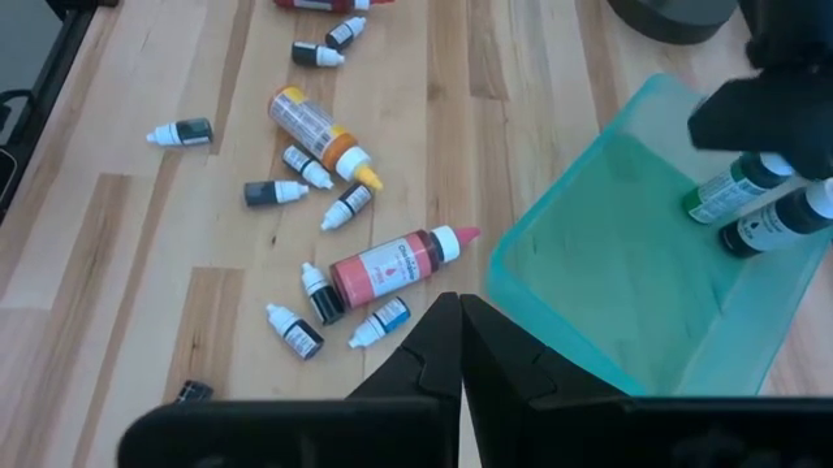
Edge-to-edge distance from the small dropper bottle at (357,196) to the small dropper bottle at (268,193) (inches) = 1.0
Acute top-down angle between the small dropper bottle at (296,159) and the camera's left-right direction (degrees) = 35
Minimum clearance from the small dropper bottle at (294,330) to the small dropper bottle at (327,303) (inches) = 0.4
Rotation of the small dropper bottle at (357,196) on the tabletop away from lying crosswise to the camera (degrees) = 51
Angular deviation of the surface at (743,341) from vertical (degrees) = 7
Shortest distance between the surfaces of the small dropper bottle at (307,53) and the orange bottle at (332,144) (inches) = 2.3
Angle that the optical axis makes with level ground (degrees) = 66
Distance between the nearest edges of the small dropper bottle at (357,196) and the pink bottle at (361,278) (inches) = 1.5
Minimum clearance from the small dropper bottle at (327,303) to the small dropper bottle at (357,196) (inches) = 1.2
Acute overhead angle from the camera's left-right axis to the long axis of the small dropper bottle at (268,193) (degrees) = 13
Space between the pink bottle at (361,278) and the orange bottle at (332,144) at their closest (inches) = 2.0
